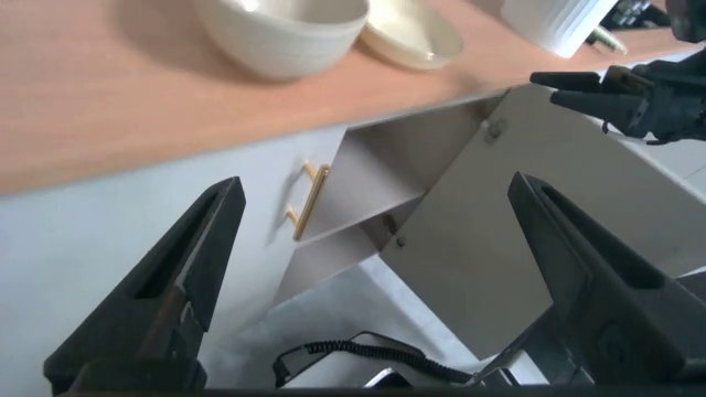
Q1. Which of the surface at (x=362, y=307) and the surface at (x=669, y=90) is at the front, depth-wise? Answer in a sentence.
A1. The surface at (x=669, y=90) is closest.

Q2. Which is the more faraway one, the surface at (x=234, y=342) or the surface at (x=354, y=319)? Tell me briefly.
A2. Looks like the surface at (x=354, y=319).

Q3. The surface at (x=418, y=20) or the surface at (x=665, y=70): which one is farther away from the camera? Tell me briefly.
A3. The surface at (x=418, y=20).

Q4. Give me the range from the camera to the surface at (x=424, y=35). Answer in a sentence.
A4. Its depth is about 19.0 inches.

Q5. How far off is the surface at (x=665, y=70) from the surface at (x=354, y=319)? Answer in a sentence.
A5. It's about 35.9 inches.

